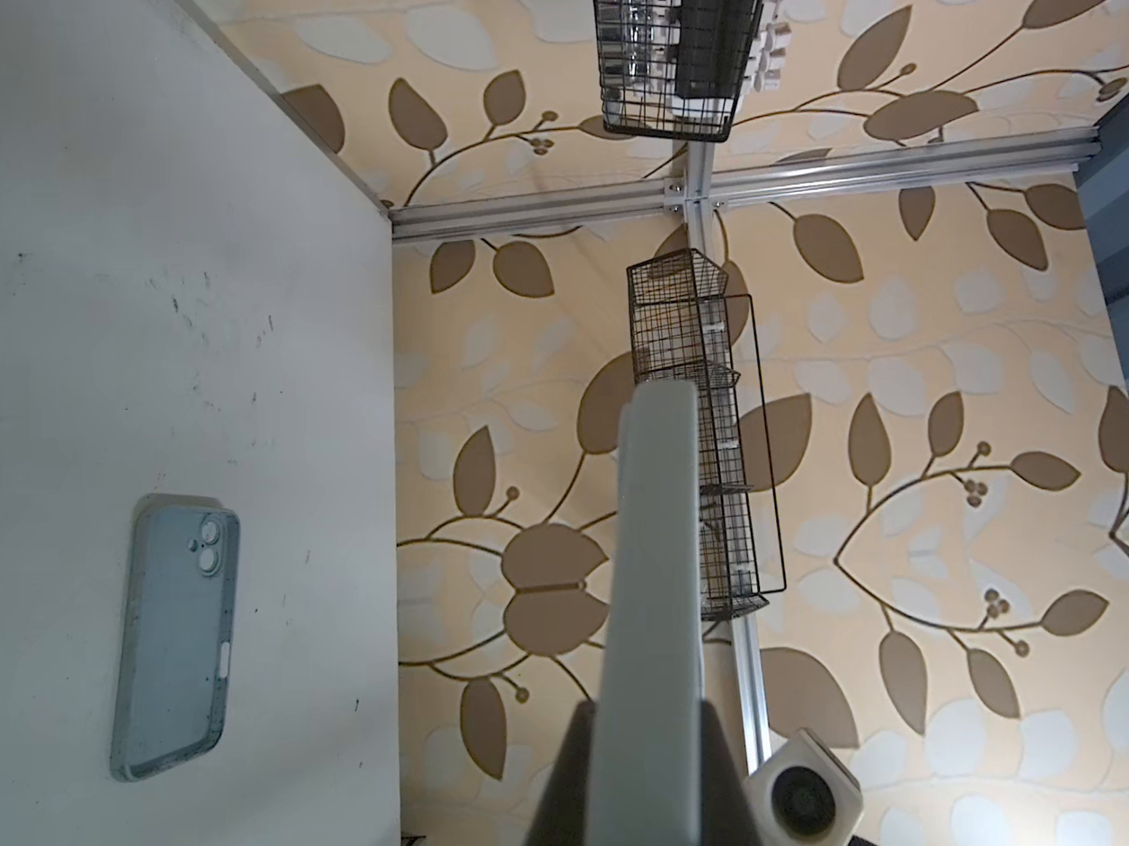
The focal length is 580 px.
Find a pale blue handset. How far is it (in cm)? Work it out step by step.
Location: (182, 583)
Opposite edges: (123, 635), (230, 646)
Apparent size = √((230 - 123)² + (646 - 635)²) = 108 px
Real size ≈ 7.3 cm
Distance = focal length × real size / apparent size = 580 × 7.3 / 108 = 39.2 cm
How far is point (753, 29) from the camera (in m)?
0.329
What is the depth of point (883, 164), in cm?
78.9
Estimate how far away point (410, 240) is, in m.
0.825
